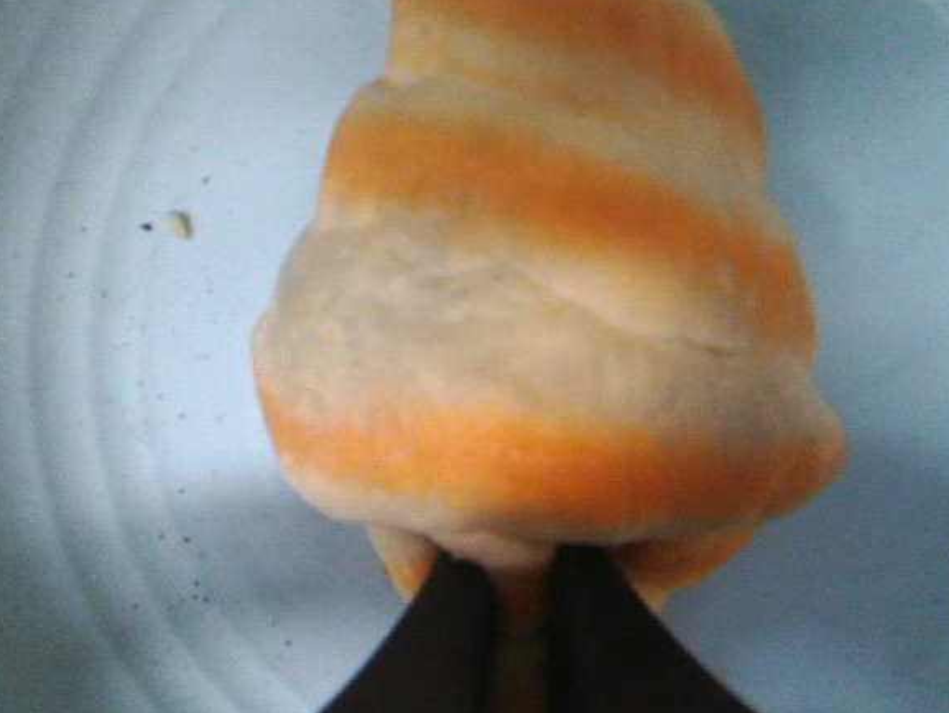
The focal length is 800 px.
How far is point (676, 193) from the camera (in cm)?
9.6
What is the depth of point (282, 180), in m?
0.126
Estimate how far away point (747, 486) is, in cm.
9.6
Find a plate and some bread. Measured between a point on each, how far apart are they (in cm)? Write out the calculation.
Plate: pixel (181, 611), depth ≈ 12.6 cm
Bread: pixel (536, 340), depth ≈ 8.8 cm
Gap across the image ≈ 6.8 cm
Depth gap = 12.6 - 8.8 = 3.8 cm
Total distance = sqrt(gap across the image^2 + depth gap^2) = sqrt(6.8^2 + 3.8^2) = 7.8 cm
